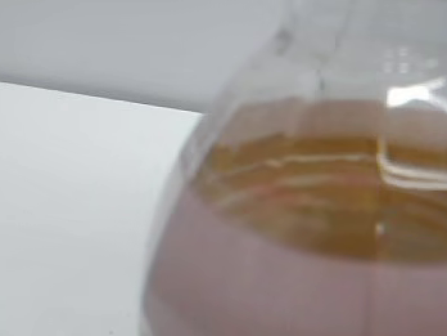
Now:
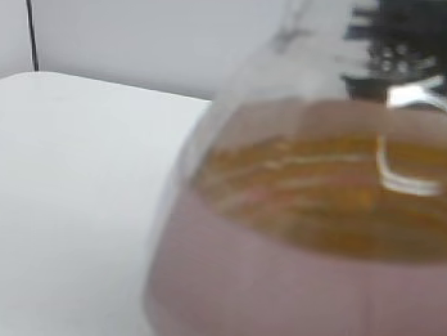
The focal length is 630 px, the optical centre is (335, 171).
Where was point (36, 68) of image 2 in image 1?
out of view
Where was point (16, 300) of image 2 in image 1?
out of view
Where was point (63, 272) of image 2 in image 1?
out of view
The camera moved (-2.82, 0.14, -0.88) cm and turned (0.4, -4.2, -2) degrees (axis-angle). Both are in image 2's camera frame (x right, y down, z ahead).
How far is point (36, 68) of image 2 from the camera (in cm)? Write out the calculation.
Same point in image 1: out of view, so can't triangulate
Estimated depth ~ 70.6 cm
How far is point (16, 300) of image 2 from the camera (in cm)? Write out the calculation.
Same point in image 1: out of view, so can't triangulate
Estimated depth ~ 31.3 cm
